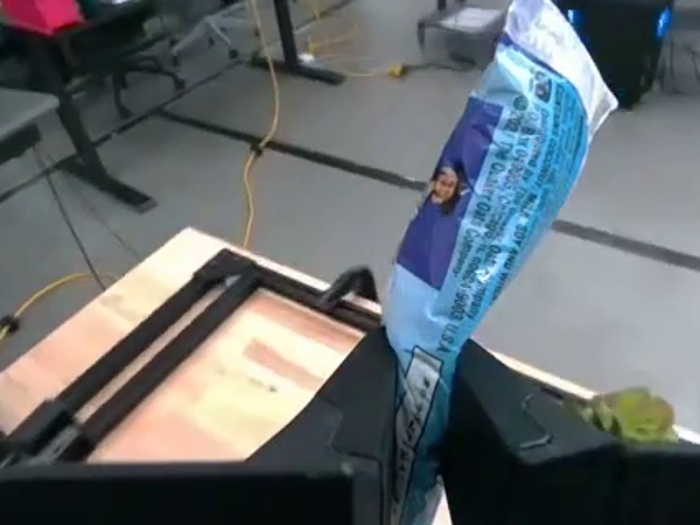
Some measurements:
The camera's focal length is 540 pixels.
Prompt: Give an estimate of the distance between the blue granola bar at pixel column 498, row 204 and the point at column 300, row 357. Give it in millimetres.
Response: 539 millimetres

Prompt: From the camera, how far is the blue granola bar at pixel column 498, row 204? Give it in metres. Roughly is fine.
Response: 0.08 metres

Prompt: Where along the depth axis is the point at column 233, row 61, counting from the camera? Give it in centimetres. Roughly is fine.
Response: 344 centimetres

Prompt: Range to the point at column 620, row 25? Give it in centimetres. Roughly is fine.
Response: 240 centimetres

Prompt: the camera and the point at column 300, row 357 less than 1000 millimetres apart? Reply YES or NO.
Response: YES

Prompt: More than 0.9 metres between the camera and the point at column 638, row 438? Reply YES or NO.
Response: NO

